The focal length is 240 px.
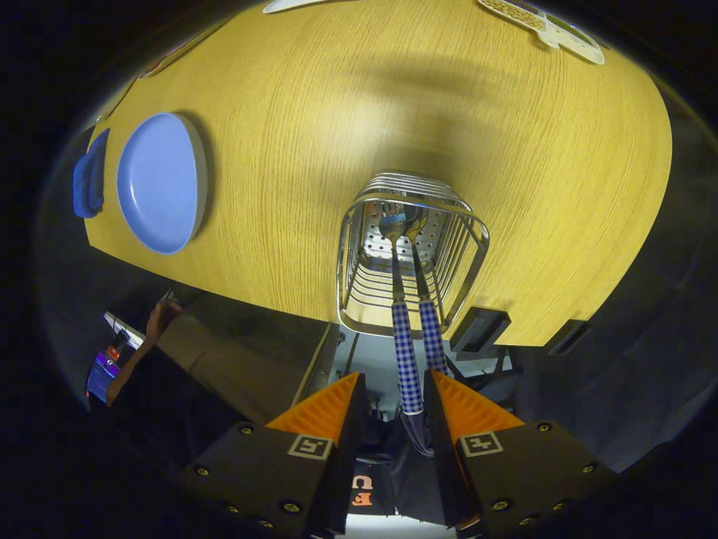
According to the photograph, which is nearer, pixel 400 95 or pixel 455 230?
pixel 400 95

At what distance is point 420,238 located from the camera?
0.23 m

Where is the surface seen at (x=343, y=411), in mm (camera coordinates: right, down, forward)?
(-10, 74, 96)

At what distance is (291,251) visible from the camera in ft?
0.85

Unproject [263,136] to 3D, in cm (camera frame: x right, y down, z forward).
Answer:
(-9.5, -14.1, 18.6)

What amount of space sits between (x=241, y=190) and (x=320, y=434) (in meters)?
0.25

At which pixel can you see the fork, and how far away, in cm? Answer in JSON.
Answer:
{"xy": [431, 334], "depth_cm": 14.8}

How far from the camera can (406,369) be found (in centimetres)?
12.9

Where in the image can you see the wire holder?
(412, 251)

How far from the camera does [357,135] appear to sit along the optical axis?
0.18 meters

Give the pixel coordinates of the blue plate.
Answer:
(160, 181)

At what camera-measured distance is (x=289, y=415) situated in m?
0.09

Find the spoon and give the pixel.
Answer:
(405,352)

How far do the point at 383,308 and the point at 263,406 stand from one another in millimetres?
240

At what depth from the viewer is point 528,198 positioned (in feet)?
0.58

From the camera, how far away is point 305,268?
270mm

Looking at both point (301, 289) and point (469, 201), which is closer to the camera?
point (469, 201)

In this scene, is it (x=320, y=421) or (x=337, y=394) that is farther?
(x=337, y=394)

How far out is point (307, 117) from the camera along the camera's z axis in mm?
171

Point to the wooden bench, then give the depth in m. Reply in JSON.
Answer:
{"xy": [331, 149], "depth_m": 0.187}

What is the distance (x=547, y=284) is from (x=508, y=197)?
0.13m

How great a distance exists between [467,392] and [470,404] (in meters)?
0.01
